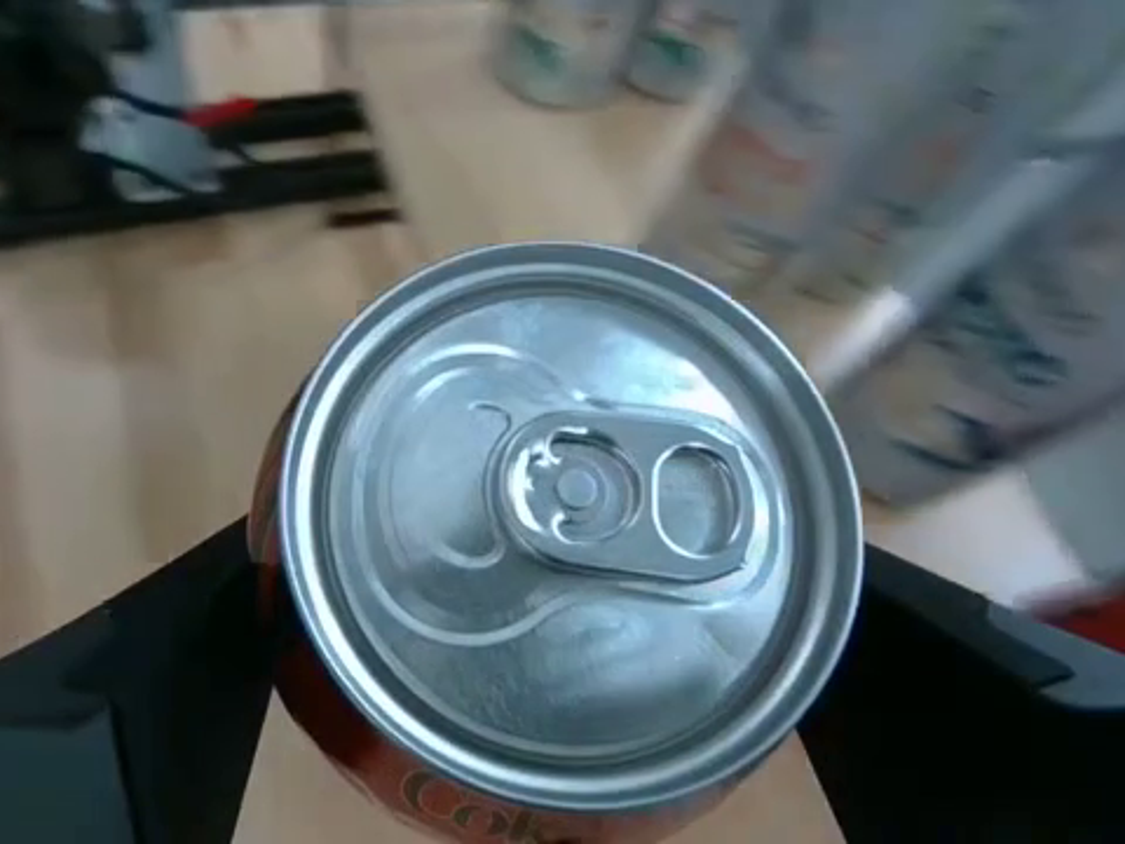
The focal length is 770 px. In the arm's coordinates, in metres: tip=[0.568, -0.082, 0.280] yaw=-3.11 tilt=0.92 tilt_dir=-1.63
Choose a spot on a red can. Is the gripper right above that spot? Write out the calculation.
Red can: at (566, 507)
Going straight down, the gripper lands at: (537, 544)
Gap right in the image ≈ -0.005 m, ignoring height (the point only appears right of the landing spot because of the viewpoint)
Gap up in the image ≈ -0.013 m, ignoring height (the point only appears above the landing spot because of the viewpoint)
Image right, in the arm's axes = (cos(yaw), sin(yaw)) = (cos(-3.11), sin(-3.11)) = (-1.000, -0.032)
Image up, in the arm's axes = (-sin(yaw), cos(yaw)) = (0.032, -1.000)
Move = gap right · image right + gap up · image up = -0.005 · (-1.000, -0.032) + (-0.013) · (0.032, -1.000) = (0.005, 0.013) m
New position = tip + move = (0.568, -0.082) + (0.005, 0.013) = (0.573, -0.069) m
Length of the move = √(0.005² + 0.013²) = 0.014 m
Lined up (within 0.02 m)? 0.014 < 0.02, so yes
